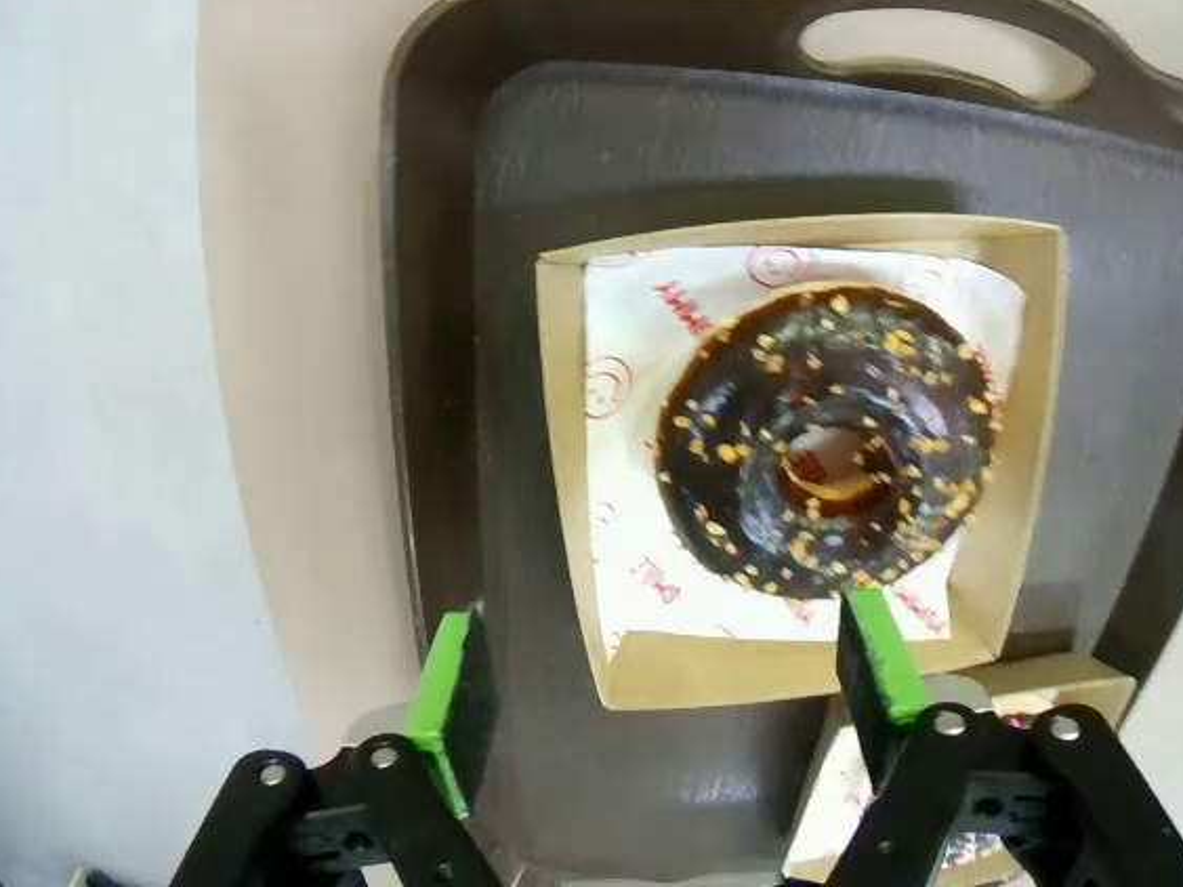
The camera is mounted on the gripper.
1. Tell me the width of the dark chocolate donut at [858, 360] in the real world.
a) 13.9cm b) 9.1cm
b
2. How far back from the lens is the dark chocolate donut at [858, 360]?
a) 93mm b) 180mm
b
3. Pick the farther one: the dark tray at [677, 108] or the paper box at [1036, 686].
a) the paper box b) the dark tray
a
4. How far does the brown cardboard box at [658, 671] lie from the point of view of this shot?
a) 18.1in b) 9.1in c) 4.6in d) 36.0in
b
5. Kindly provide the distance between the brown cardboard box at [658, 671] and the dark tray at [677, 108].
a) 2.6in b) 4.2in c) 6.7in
c
